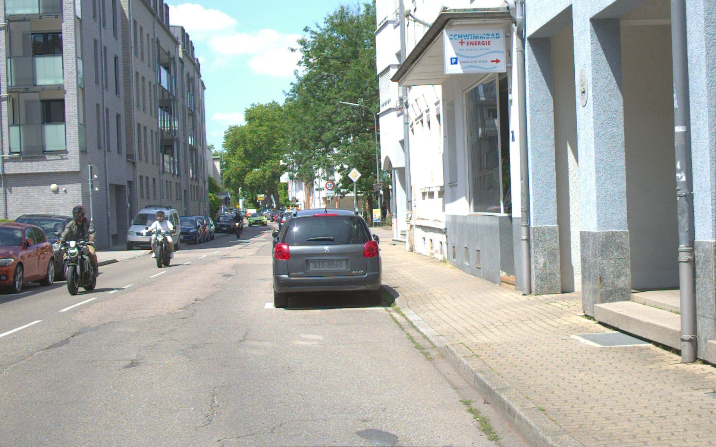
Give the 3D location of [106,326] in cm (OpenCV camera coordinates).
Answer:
(-340, 145, 1740)

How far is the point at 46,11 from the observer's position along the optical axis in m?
52.1

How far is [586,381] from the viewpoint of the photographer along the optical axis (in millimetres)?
10268

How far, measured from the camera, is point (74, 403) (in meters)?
10.3

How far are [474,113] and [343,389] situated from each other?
1406cm

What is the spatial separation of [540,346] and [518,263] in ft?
24.8

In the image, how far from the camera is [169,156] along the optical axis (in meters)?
79.6

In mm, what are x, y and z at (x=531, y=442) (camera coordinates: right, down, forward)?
(1135, 1438, 8264)

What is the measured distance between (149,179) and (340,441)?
6164 cm

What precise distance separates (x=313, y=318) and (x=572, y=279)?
148 inches

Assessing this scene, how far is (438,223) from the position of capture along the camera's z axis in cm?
3244

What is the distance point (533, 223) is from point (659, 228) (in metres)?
1.86

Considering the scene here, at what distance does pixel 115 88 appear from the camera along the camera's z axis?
5871 cm

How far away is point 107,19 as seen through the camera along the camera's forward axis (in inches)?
2273

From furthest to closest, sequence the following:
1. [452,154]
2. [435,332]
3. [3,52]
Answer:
[3,52] → [452,154] → [435,332]

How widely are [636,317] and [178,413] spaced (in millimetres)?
5425

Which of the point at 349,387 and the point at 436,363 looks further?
the point at 436,363

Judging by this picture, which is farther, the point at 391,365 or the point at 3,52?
the point at 3,52

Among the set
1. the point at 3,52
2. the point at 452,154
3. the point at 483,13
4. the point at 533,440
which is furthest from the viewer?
the point at 3,52

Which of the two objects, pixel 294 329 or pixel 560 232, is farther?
pixel 560 232

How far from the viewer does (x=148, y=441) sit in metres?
8.52

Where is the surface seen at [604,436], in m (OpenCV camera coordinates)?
(1.55, 1.35, 7.98)

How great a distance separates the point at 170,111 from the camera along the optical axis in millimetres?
79740
